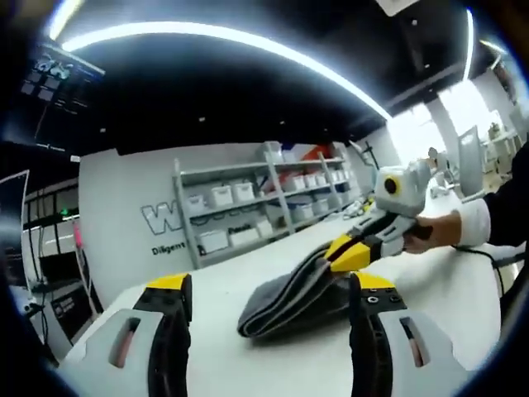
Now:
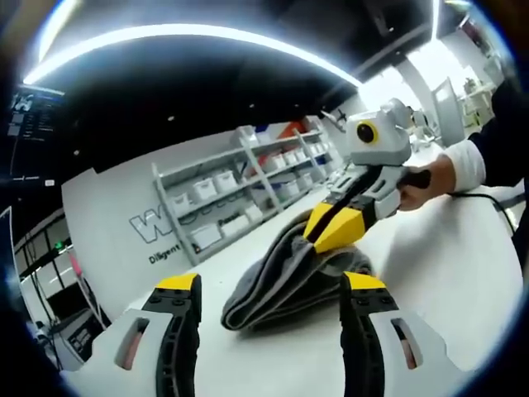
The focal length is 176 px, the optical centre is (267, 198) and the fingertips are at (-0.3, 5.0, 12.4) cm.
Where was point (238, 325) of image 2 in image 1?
[255, 332]
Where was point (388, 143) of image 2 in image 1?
[407, 198]
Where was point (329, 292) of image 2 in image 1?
[334, 312]
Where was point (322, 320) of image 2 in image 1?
[326, 335]
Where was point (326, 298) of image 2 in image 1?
[331, 315]
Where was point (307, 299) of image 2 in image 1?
[315, 316]
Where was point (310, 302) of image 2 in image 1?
[317, 318]
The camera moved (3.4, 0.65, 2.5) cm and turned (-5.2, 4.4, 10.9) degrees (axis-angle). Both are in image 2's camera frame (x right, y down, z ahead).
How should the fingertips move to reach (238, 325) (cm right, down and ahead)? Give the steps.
Same point in image 1: (255, 332)
Lens distortion: too large to triangulate
Depth by eye ≈ 16.8 cm
Right of the camera ≈ -3.5 cm
Down from the camera ≈ 15.2 cm
From the fingertips = (right, down, depth) - fingertips = (-3.5, 15.2, 16.8) - (-0.3, 5.0, 12.4) = (-3.2, 10.2, 4.4) cm
Is that point where the fingertips would close? no
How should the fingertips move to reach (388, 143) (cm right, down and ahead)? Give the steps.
Same point in image 1: (407, 198)
Lens distortion: too large to triangulate
Depth by eye ≈ 14.9 cm
Right of the camera ≈ 13.0 cm
Down from the camera ≈ -5.9 cm
From the fingertips = (right, down, depth) - fingertips = (13.0, -5.9, 14.9) - (-0.3, 5.0, 12.4) = (13.3, -10.9, 2.5) cm
Is that point where the fingertips would close? no
